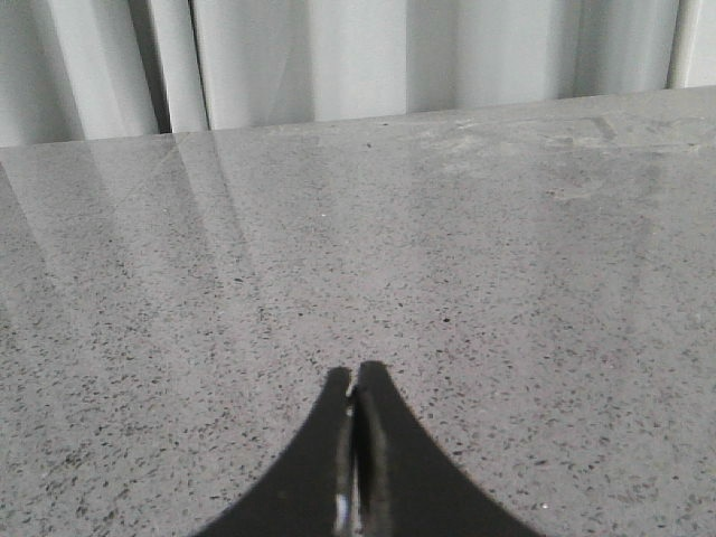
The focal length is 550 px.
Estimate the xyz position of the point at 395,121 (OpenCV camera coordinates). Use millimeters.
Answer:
(46, -149, 612)

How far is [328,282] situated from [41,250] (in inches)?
8.48

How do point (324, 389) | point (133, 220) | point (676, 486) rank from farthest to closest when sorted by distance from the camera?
point (133, 220) > point (676, 486) > point (324, 389)

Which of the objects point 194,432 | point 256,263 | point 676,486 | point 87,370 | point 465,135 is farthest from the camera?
point 465,135

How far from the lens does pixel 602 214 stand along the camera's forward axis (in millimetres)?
361

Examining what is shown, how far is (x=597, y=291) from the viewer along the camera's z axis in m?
0.282

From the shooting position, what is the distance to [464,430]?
20.7 centimetres

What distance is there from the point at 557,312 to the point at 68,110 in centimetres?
61.8

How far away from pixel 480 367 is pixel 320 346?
74 mm

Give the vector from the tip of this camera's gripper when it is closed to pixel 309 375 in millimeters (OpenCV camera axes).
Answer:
(-23, 21, 126)

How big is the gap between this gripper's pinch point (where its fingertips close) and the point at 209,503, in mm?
103

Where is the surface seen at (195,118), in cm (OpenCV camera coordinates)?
(-18.3, -15.9, 63.8)

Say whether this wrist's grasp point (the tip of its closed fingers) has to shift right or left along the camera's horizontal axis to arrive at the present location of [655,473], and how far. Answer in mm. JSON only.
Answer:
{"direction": "right", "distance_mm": 97}

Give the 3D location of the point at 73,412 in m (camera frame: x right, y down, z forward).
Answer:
(-0.118, 0.066, 0.234)

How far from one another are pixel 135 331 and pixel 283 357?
0.085m

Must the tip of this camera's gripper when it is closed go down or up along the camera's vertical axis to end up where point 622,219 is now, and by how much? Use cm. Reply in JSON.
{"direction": "up", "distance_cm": 5.4}

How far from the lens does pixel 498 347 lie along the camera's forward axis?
249mm

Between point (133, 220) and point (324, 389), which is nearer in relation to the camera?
point (324, 389)

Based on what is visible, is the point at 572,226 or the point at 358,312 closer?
the point at 358,312

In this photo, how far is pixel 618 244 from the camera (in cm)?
32.3

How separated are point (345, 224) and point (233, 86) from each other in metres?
0.320

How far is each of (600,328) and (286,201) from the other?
25.0cm

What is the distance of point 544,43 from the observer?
0.608m

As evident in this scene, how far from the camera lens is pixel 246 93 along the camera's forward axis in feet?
2.062

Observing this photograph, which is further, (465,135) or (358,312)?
(465,135)

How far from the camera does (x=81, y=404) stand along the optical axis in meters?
0.238

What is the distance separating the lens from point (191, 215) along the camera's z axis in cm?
41.9
